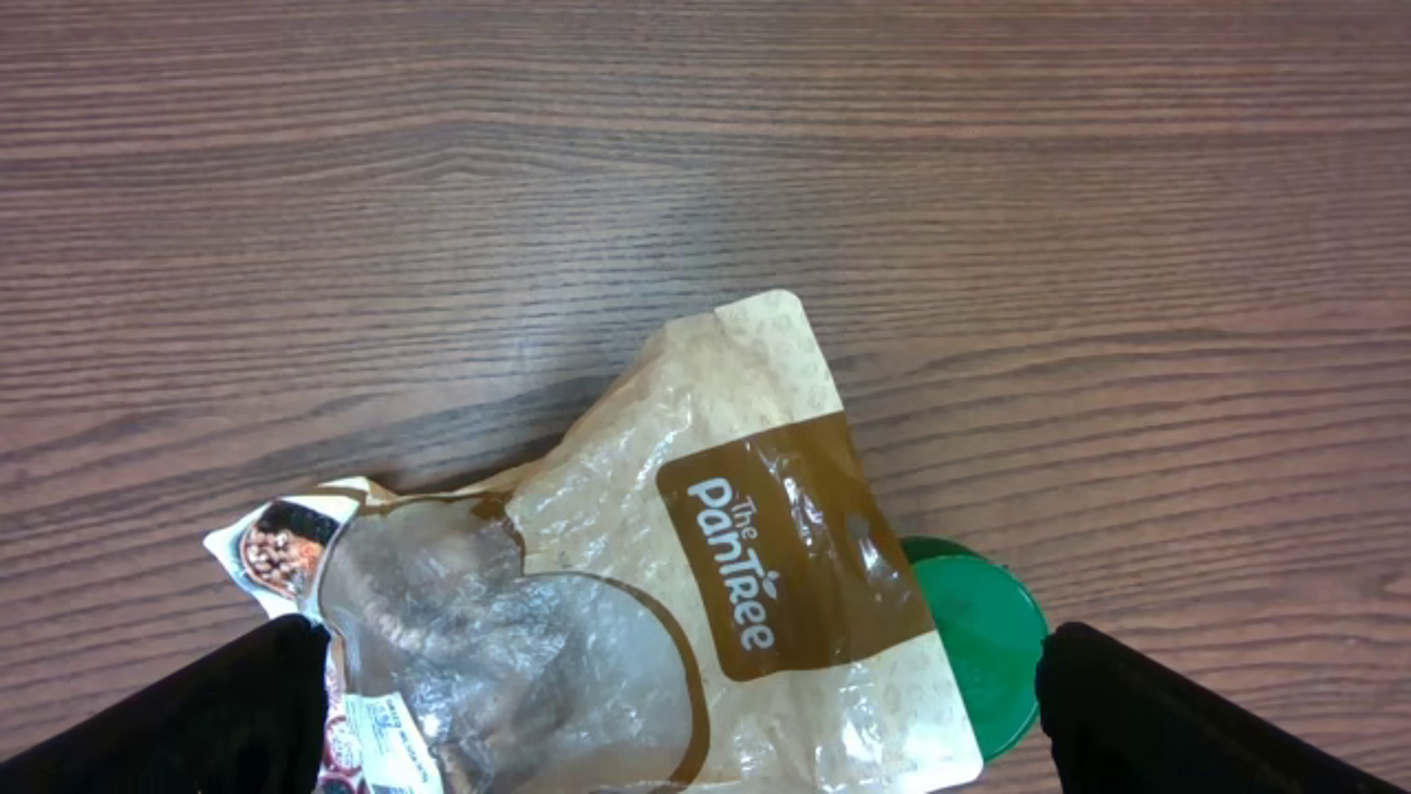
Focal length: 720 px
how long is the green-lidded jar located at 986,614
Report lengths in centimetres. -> 5.8 centimetres.
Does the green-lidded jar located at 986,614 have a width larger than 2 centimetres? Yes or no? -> Yes.
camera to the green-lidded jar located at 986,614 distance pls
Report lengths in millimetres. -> 210 millimetres.
